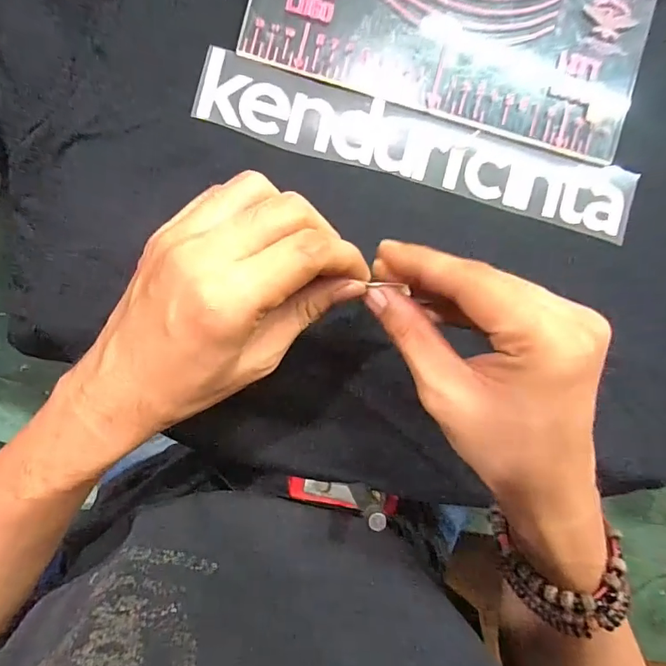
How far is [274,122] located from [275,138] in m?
0.01

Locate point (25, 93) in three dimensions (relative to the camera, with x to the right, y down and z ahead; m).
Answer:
(-0.184, -0.143, 0.262)

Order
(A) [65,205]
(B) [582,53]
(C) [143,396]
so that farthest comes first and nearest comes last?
1. (B) [582,53]
2. (A) [65,205]
3. (C) [143,396]

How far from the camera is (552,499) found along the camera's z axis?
8.36 inches

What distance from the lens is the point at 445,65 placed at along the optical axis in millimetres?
305

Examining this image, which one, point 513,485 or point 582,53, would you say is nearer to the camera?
point 513,485

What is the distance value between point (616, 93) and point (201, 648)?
1.329 feet

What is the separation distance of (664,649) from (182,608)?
1.67 m

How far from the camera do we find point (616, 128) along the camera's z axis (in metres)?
0.32

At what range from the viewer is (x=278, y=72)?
29.0 centimetres

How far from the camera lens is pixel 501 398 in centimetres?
19.8

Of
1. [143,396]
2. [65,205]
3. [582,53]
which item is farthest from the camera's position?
[582,53]

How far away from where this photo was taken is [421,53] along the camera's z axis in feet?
0.99

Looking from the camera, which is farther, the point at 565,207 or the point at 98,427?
the point at 565,207

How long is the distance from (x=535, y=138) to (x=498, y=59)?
0.06 m

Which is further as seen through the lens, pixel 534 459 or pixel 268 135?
pixel 268 135

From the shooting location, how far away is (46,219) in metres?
0.28

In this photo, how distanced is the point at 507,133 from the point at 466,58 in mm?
55

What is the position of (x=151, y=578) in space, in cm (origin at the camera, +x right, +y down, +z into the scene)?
(-9.3, 12.5, 22.7)

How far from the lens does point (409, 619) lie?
0.849ft

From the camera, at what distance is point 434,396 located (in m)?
0.22

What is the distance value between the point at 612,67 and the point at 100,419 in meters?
0.38

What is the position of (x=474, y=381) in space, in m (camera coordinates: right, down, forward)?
(0.062, 0.022, 0.207)
